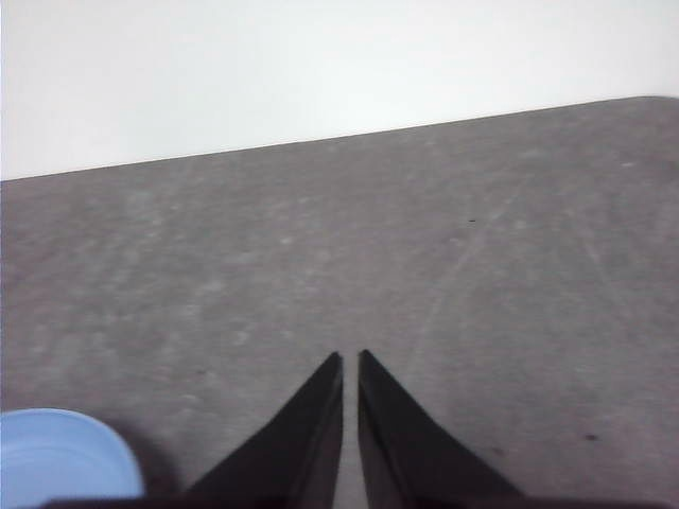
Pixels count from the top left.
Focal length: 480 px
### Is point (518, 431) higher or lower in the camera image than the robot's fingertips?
Point (518, 431) is lower in the camera image.

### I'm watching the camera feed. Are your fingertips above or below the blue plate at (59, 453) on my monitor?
The fingertips appear above the blue plate at (59, 453) in the photo.

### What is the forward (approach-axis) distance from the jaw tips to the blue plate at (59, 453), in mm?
Approximately 124 mm.

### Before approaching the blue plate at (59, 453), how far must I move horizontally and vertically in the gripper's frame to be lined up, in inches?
Shift 6.9 in to the left and 5.8 in down.

